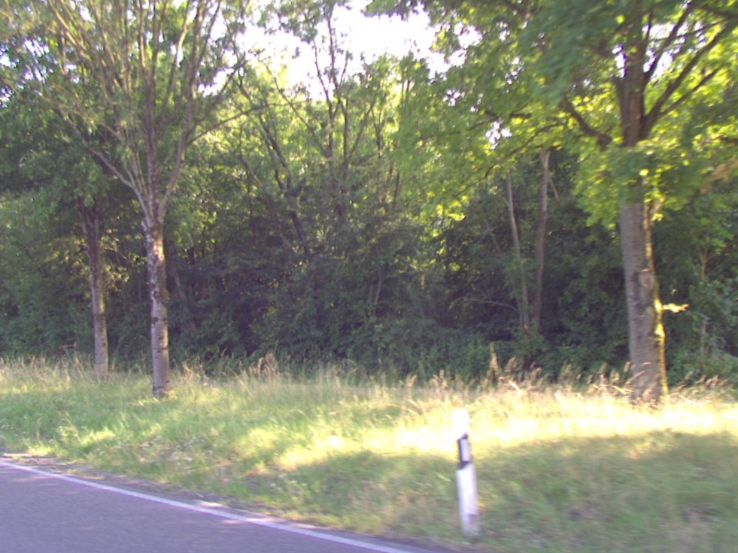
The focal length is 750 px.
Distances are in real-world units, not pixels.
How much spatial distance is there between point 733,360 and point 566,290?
5.53 meters

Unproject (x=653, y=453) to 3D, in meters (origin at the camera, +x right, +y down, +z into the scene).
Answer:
(3.39, 2.07, 9.15)

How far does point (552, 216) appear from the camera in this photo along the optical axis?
25846 millimetres

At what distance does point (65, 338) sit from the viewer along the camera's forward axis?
117 feet

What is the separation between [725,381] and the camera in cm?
2020

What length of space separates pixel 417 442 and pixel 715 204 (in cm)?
1281

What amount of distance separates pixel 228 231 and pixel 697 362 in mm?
18182

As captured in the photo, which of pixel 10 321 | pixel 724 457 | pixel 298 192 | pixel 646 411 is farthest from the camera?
pixel 10 321

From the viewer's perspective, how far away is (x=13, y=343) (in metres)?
33.5

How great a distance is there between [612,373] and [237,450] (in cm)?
1412

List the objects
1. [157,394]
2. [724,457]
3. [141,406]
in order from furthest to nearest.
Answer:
[157,394] > [141,406] > [724,457]

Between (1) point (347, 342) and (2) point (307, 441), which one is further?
(1) point (347, 342)

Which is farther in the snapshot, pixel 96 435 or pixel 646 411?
pixel 646 411

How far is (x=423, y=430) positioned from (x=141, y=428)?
457 centimetres

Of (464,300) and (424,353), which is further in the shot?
(464,300)

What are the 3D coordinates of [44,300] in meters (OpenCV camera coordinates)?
(-15.46, 1.07, 34.67)

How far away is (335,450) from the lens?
372 inches

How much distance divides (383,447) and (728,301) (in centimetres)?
1526

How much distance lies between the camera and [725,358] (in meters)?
22.2

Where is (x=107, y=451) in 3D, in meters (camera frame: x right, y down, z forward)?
(-3.78, 2.46, 10.43)

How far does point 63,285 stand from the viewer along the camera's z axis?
35.3 meters

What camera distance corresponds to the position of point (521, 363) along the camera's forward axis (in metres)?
22.4

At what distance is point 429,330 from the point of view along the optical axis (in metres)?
24.9
